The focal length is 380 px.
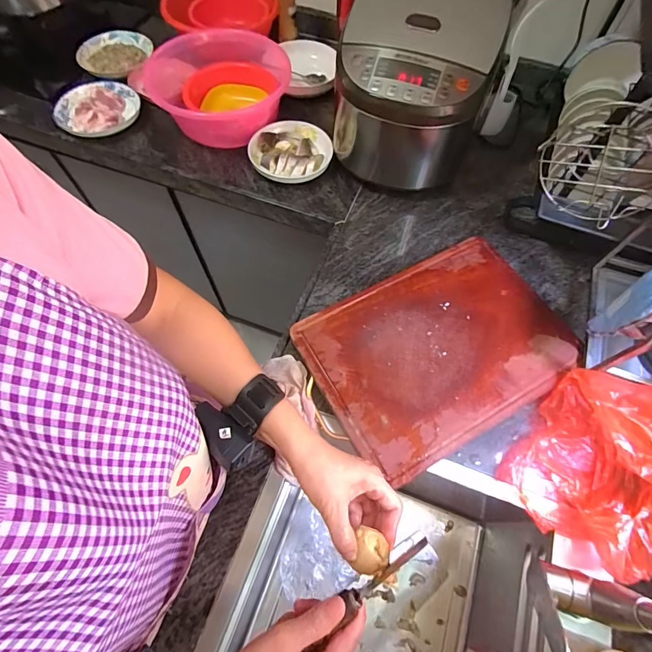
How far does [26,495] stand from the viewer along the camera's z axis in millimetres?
155

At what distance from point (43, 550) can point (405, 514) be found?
615 millimetres

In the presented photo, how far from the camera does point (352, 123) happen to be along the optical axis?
0.77 meters

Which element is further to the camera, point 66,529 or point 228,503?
point 228,503

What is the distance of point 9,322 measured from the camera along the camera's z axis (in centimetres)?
19.8

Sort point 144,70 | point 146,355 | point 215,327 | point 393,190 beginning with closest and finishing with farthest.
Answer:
point 146,355 < point 215,327 < point 393,190 < point 144,70

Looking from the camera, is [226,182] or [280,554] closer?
[280,554]

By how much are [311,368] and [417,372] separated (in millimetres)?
160

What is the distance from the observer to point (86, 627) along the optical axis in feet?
0.72

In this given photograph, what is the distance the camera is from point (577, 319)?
0.64 metres

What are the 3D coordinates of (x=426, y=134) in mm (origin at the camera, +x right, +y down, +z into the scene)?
(205, -391, 770)

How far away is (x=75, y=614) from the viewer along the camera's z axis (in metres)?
0.21

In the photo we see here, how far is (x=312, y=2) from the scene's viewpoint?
96.6 centimetres

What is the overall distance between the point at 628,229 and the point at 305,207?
54.1 centimetres

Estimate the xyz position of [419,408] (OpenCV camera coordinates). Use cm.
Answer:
(13.5, 11.9, 54.3)

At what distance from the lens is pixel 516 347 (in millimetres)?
589

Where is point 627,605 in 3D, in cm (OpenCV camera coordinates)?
(30.7, 28.4, 38.3)

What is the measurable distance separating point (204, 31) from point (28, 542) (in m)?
1.02

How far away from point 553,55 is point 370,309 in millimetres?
783

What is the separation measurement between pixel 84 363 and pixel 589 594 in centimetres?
56.0

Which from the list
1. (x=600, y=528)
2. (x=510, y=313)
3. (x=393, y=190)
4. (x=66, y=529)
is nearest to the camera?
(x=66, y=529)

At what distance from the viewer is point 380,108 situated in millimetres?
595
